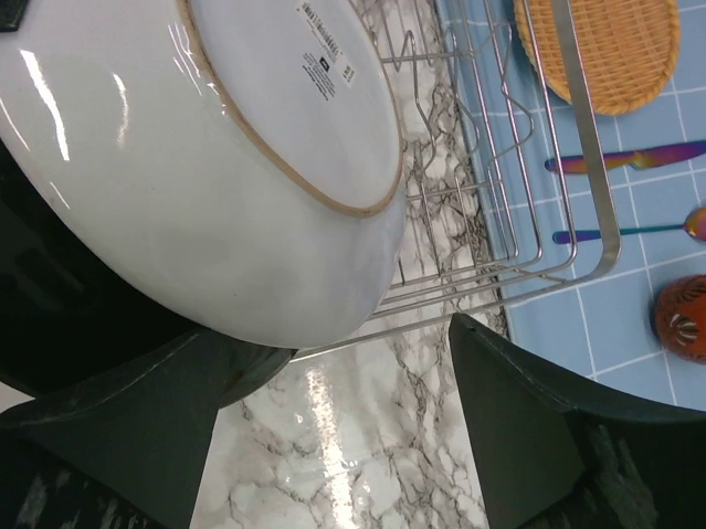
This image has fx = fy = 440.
the spot at pixel (594, 103) depth value ... 384 mm
the spot at pixel (455, 201) depth value ... 370 mm
the spot at pixel (287, 284) depth value ... 146 mm
the spot at pixel (210, 187) depth value ... 123 mm
the spot at pixel (385, 402) depth value ... 345 mm
